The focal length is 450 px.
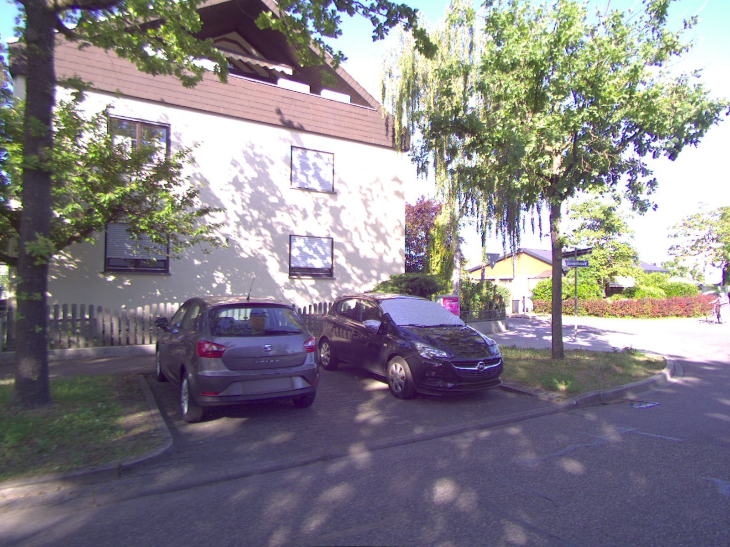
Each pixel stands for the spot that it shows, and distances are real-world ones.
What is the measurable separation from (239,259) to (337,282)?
3410 millimetres

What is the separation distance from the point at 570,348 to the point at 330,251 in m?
7.79

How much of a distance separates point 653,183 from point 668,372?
448cm

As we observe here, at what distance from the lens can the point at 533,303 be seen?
31580mm

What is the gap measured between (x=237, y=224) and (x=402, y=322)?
812 cm

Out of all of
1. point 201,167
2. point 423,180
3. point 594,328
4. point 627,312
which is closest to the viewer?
point 201,167

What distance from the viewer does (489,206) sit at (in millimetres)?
13710

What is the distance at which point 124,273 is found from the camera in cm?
1186

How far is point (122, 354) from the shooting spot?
8.89 meters

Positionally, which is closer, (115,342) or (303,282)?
(115,342)

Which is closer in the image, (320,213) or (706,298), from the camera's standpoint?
(320,213)

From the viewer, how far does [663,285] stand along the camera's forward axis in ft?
104

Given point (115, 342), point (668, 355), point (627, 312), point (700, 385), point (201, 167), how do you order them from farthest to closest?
point (627, 312)
point (201, 167)
point (668, 355)
point (115, 342)
point (700, 385)

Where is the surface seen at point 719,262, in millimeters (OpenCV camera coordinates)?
(30092, -862, 38659)

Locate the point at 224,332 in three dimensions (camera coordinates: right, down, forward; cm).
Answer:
(-162, 65, 516)

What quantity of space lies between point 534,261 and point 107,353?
1300 inches

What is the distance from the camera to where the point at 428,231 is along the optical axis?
2218 cm

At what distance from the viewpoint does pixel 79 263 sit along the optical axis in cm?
1136

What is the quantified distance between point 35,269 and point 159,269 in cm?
752

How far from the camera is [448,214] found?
15.0 metres

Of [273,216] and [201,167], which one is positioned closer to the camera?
[201,167]

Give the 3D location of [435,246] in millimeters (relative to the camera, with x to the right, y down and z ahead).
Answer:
(3481, -1288, 22243)

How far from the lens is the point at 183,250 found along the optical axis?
41.6 feet
